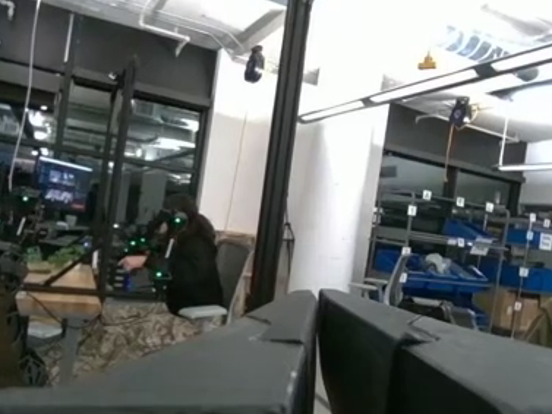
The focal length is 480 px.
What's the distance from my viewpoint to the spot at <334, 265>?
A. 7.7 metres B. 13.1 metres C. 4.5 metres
C
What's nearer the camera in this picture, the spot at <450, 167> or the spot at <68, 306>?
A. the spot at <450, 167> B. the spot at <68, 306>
B
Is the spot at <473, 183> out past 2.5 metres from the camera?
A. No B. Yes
B
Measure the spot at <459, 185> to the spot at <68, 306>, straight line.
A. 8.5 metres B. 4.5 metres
B
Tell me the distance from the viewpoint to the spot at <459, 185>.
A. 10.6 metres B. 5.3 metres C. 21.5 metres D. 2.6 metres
B
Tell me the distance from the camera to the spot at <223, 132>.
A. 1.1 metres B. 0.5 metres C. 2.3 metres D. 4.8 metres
D
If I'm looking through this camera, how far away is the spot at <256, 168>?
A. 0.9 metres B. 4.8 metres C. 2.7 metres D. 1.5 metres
B
